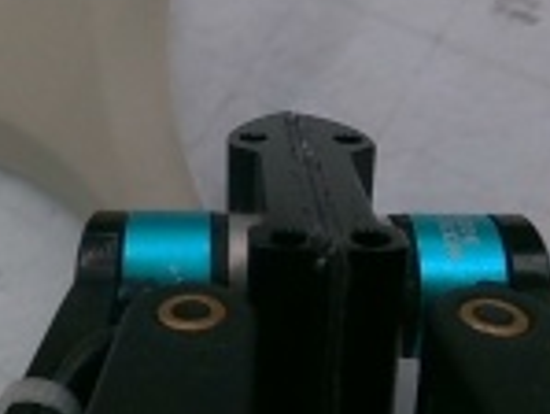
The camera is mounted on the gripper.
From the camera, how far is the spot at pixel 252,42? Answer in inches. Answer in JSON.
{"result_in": 5.2}
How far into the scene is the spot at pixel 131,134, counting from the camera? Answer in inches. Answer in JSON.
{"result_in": 3.9}
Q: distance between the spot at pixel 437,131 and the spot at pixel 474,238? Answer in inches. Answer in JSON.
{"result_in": 1.8}
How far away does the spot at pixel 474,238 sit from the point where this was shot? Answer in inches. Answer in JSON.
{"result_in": 3.1}
